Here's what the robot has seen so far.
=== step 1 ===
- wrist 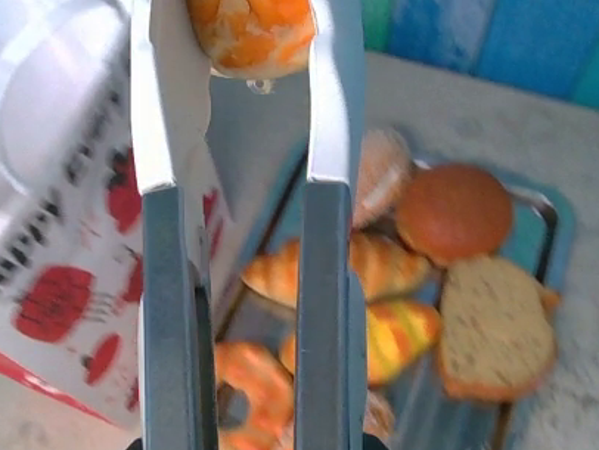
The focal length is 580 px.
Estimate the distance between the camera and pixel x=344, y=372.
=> From where the picture was taken, pixel x=344, y=372 is about 81 millimeters away.
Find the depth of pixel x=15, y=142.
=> From the viewpoint of this photo, pixel x=15, y=142 is 394 millimeters away.
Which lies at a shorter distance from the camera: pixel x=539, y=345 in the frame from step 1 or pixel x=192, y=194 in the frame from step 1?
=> Comparing pixel x=539, y=345 in the frame from step 1 and pixel x=192, y=194 in the frame from step 1, the smaller distance from the camera belongs to pixel x=192, y=194 in the frame from step 1.
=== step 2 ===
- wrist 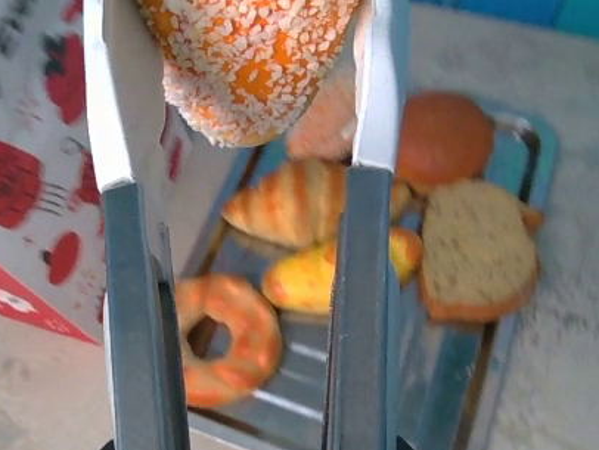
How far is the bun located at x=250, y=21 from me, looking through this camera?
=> From the lens, the bun located at x=250, y=21 is about 114 millimeters away.
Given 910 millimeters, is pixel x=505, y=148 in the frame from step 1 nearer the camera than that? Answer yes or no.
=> Yes.
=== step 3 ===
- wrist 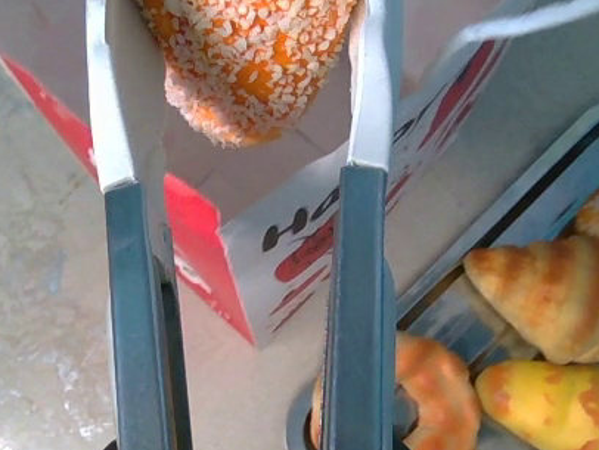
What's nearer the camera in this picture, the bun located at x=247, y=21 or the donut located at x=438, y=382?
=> Of the donut located at x=438, y=382 and the bun located at x=247, y=21, the one nearer the lens is the bun.
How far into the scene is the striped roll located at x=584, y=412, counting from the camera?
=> The striped roll located at x=584, y=412 appears at a camera distance of 343 millimeters.
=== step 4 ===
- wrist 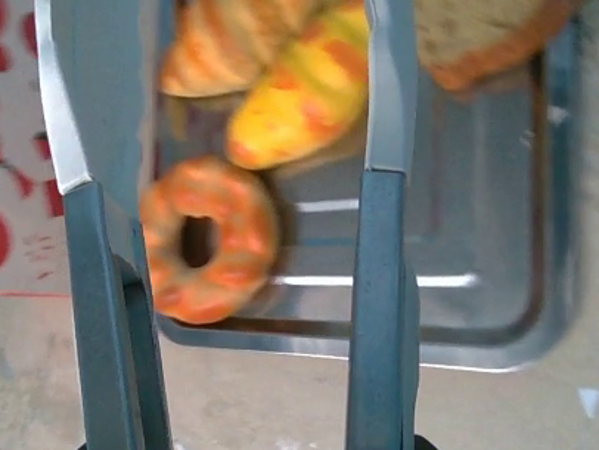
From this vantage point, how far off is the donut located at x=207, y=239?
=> The camera sees the donut located at x=207, y=239 at a depth of 381 millimeters.
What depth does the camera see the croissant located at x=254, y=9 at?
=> The camera sees the croissant located at x=254, y=9 at a depth of 336 millimeters.
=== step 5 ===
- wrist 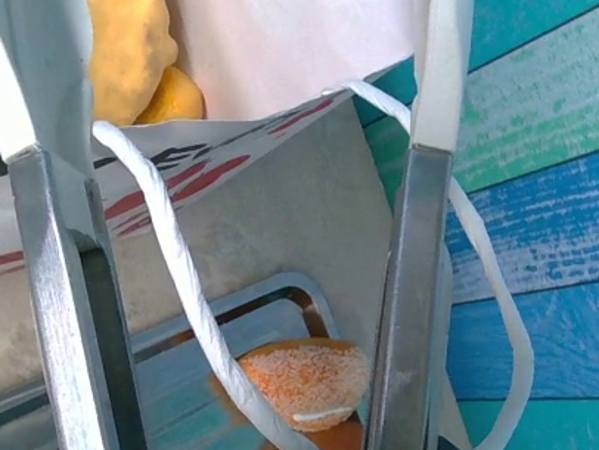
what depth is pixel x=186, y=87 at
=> Pixel x=186, y=87 sits 294 millimeters from the camera.
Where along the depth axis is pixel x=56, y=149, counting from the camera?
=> The camera sees pixel x=56, y=149 at a depth of 83 millimeters.
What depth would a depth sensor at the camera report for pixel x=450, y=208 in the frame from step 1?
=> From the lens, pixel x=450, y=208 in the frame from step 1 is about 490 millimeters away.
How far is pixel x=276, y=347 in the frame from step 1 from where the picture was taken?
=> The depth of pixel x=276, y=347 in the frame from step 1 is 477 millimeters.
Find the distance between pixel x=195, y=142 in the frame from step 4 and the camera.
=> Pixel x=195, y=142 in the frame from step 4 is at a depth of 398 millimeters.
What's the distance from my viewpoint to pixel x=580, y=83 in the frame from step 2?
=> The distance between the camera and pixel x=580, y=83 in the frame from step 2 comes out to 552 millimeters.
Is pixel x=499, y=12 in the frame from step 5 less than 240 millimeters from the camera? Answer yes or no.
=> No.
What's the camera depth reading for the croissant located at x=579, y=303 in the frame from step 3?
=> Measured from the camera, the croissant located at x=579, y=303 in the frame from step 3 is 351 millimeters away.
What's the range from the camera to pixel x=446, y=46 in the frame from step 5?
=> Seen from the camera, pixel x=446, y=46 in the frame from step 5 lies at a depth of 93 millimeters.
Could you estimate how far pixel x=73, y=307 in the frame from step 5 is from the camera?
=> Pixel x=73, y=307 in the frame from step 5 appears at a camera distance of 75 millimeters.
